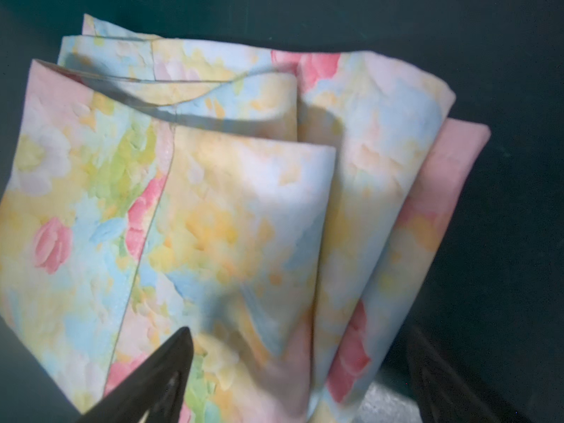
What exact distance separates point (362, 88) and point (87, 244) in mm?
150

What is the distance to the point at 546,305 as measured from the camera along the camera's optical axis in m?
0.080

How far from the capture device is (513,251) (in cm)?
8.4

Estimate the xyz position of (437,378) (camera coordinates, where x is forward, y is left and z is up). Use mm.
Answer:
(70, -47, -47)

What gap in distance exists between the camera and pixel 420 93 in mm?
81

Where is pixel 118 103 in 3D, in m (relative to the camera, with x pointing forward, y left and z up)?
(0.123, 0.081, 0.051)

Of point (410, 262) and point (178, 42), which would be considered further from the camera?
point (178, 42)

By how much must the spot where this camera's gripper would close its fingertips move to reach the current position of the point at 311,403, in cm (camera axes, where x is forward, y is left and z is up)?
(0.2, -0.7, -2.5)

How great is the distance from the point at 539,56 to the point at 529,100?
0.050 ft

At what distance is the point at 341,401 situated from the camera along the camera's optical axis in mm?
94

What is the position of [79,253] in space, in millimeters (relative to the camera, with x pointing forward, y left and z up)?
(133, 107, -21)

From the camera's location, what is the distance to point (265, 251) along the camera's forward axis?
0.288 feet

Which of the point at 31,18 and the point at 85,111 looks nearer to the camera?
the point at 85,111

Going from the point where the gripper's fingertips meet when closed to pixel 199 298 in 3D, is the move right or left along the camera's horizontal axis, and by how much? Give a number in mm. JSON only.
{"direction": "left", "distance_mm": 39}

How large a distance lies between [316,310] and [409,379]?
5.1 cm

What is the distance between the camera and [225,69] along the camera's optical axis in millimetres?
116

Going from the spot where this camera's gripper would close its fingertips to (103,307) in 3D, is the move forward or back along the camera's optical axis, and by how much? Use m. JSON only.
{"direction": "forward", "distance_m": 0.029}

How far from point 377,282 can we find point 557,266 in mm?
63

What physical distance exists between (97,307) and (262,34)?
0.158m

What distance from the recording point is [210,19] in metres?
0.141

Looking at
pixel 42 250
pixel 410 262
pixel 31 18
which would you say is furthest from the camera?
pixel 31 18

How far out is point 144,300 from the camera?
0.113 metres

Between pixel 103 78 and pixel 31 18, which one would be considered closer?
pixel 103 78

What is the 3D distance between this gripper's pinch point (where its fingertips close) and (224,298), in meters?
0.032

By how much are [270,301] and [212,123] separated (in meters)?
0.077

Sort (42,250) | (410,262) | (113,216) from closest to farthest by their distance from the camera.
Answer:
(410,262), (113,216), (42,250)

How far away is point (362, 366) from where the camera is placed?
0.090 meters
